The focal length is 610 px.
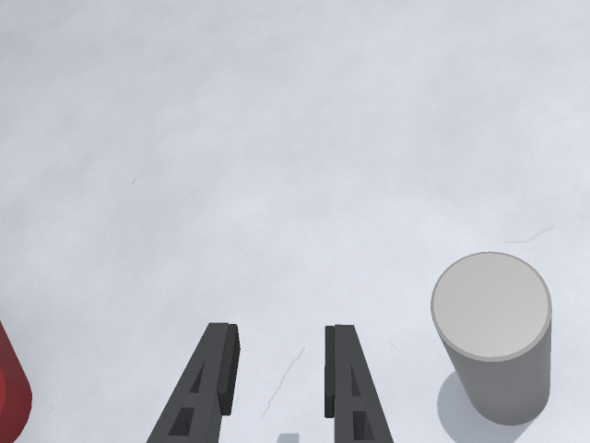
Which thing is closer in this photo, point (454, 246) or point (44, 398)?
point (454, 246)

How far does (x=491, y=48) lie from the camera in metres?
0.266

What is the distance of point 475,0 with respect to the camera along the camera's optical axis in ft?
0.927

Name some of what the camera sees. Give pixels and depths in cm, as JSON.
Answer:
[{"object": "cylinder", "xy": [497, 333], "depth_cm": 13.3}]

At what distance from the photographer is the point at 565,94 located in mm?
243

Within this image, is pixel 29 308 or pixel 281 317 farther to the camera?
pixel 29 308

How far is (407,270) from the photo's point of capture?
9.09 inches

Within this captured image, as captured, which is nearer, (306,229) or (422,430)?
(422,430)

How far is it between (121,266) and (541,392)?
0.189m

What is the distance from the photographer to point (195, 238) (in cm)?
27.4

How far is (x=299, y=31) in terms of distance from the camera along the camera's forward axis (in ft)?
1.030

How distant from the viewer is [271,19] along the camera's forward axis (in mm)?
326

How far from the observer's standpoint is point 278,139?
284 mm

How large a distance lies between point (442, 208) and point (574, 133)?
5.8 centimetres

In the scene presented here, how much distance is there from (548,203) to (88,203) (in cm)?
21.6

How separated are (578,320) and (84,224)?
0.740 ft

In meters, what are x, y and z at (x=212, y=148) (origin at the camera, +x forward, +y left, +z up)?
(0.296, 0.040, 0.036)

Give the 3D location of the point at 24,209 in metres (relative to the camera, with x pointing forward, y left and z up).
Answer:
(0.323, 0.143, 0.006)
